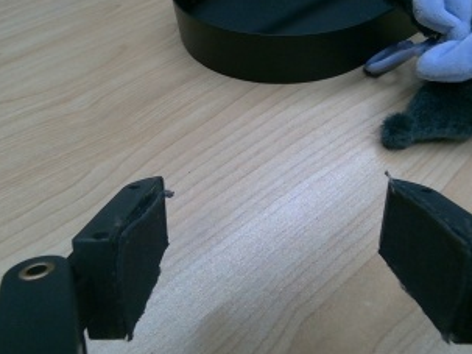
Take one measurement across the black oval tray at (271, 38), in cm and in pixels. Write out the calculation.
Physical span ≈ 14.0 cm
Edges: (183, 38), (404, 38)
Apparent span = 404 − 183 = 221 px
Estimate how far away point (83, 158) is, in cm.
17.5
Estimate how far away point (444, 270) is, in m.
0.072
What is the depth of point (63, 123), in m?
0.192
